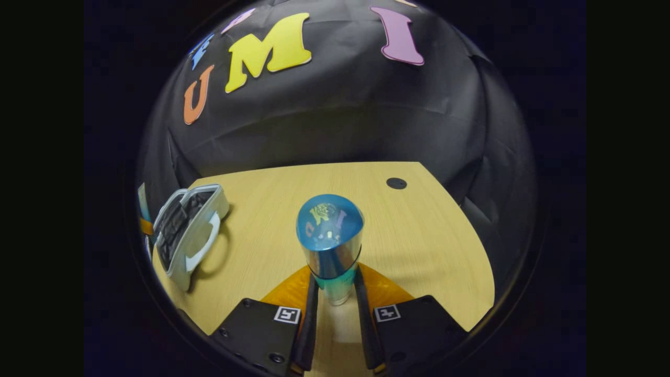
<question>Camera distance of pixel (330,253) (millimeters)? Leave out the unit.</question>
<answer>67</answer>
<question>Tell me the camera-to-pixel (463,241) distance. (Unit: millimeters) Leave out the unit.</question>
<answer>225</answer>
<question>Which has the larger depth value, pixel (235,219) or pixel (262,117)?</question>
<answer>pixel (262,117)</answer>
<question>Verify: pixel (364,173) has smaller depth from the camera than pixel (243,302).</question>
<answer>No.</answer>
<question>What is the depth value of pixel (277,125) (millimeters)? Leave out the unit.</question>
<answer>476</answer>
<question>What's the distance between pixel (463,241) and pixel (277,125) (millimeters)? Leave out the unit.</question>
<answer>607</answer>
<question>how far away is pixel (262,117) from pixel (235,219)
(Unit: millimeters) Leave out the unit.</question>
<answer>373</answer>
